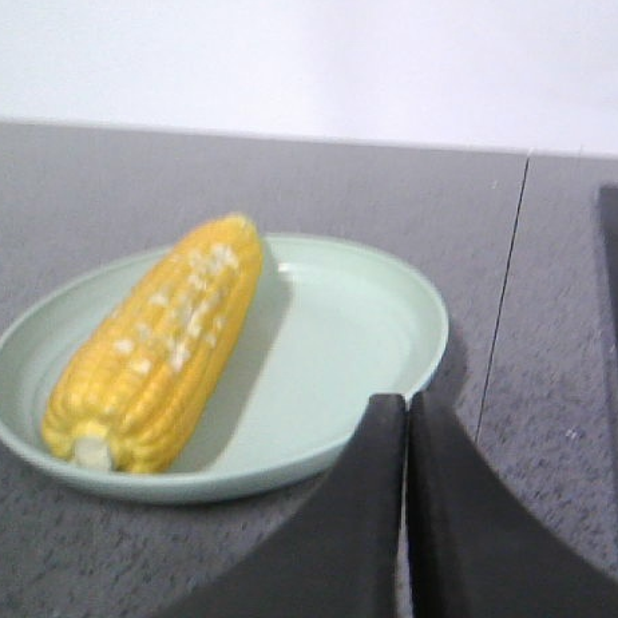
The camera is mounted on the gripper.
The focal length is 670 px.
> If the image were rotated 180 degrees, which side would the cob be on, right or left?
right
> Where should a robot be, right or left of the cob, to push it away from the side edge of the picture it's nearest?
left
